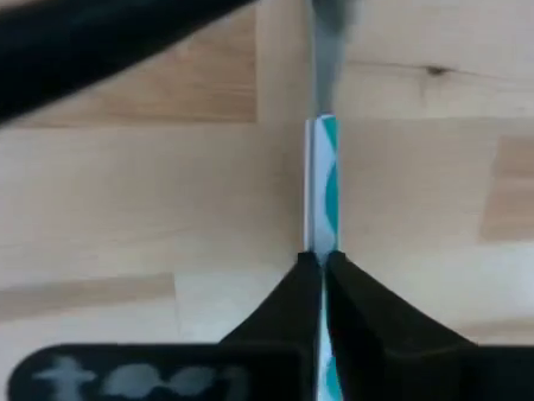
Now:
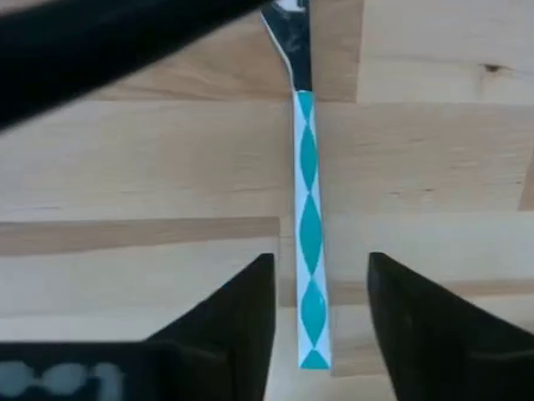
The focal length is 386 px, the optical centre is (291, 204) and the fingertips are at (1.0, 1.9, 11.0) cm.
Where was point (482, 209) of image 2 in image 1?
[432, 246]
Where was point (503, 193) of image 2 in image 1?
[460, 225]
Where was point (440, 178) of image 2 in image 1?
[379, 213]
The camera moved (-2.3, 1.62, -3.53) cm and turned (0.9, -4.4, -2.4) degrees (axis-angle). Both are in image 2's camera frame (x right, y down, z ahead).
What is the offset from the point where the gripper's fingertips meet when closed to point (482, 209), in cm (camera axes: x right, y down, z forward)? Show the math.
In image 1: (432, 246)
Lens distortion: small
Corrected for the turn = (432, 246) rotated by (-0.9, 4.4, 2.4) degrees = (465, 260)
Shift in y = 260 − 209 = 51 px
Pixels from centre = 260 − 204 = 56 px
Depth = (focal length × move down − pixels from centre × move ahead) / shift = (386 × 1.62 − 56 × (-3.53)) / 51 = (625.32 − (-197.68)) / 51 = 823 / 51 = 16.1 cm
Right of the camera = (x − centre x) × depth / focal length = (482 − 291) × 16.1 / 386 = 8.0 cm
Down from the camera = (y − centre y) × depth / focal length = (209 − 204) × 16.1 / 386 = 0.2 cm
Offset = (right, down, depth) − fingertips = (8.0, 0.2, 16.1) − (1.0, 1.9, 11.0) = (7.0, -1.7, 5.1) cm
If I closed now, would that point be between the fingertips? no
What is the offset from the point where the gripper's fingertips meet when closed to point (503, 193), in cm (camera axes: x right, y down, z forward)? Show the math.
In image 1: (460, 225)
Lens distortion: small
Corrected for the turn = (460, 225) rotated by (-0.9, 4.4, 2.4) degrees = (496, 240)
Shift in y = 240 − 193 = 47 px
Pixels from centre = 240 − 204 = 36 px
Depth = (focal length × move down − pixels from centre × move ahead) / shift = (386 × 1.62 − 36 × (-3.53)) / 47 = (625.32 − (-127.08)) / 47 = 752.4 / 47 = 16.0 cm
Right of the camera = (x − centre x) × depth / focal length = (503 − 291) × 16.0 / 386 = 8.8 cm
Down from the camera = (y − centre y) × depth / focal length = (193 − 204) × 16.0 / 386 = -0.5 cm
Offset = (right, down, depth) − fingertips = (8.8, -0.5, 16.0) − (1.0, 1.9, 11.0) = (7.8, -2.4, 5.0) cm
If I closed now, would that point be between the fingertips? no
